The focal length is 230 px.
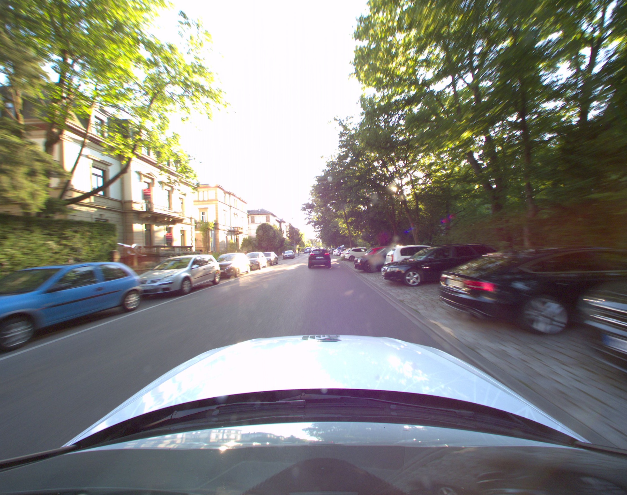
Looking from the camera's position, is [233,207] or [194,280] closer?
[194,280]

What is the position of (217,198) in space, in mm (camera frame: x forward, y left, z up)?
(39181, 16726, 7853)

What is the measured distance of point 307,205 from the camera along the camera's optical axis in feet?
186

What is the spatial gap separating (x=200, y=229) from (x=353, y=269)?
29.4m

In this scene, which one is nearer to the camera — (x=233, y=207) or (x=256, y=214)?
(x=233, y=207)

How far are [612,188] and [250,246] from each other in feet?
120

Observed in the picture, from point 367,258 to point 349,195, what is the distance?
18.5ft

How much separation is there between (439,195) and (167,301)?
58.0ft

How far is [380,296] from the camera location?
7.03 metres

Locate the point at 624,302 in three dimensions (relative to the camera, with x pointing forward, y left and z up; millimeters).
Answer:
(2165, -2831, -510)

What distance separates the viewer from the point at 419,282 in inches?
352

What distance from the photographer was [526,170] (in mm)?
7743

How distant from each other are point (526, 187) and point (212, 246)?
38.4 m

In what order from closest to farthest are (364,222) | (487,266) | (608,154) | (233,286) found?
(487,266), (608,154), (233,286), (364,222)

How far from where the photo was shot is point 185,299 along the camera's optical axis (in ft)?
23.3

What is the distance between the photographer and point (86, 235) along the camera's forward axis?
11.1 meters

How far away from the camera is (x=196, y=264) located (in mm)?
9364

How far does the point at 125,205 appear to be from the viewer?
20.3 meters

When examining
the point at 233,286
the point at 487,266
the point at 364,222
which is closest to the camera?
the point at 487,266

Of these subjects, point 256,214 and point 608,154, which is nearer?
point 608,154

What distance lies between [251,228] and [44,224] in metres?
68.0

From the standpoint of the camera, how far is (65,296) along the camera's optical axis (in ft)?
15.6

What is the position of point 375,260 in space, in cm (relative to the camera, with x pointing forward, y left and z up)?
(1403, -344, -87)
